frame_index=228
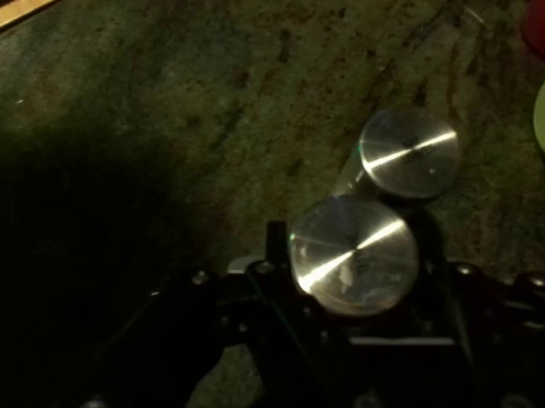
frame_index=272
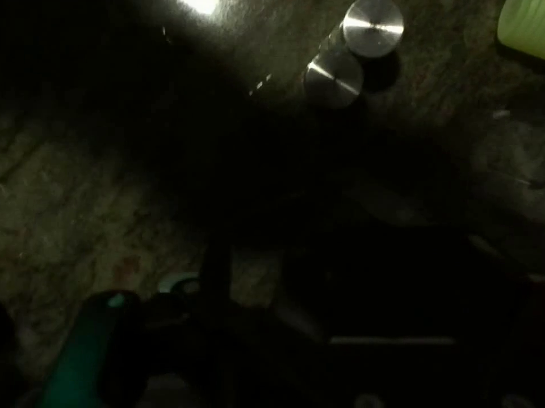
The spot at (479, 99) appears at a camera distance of 40.2 cm.
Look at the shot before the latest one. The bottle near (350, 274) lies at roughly 13.8 cm from the camera.
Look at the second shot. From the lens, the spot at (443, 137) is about 41.1 cm away.
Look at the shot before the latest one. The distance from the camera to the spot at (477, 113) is 28.9 cm.
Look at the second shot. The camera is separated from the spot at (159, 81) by 39.8 cm.
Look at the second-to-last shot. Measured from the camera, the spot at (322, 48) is 29.9 cm away.
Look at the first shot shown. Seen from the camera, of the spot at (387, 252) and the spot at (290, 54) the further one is the spot at (290, 54).
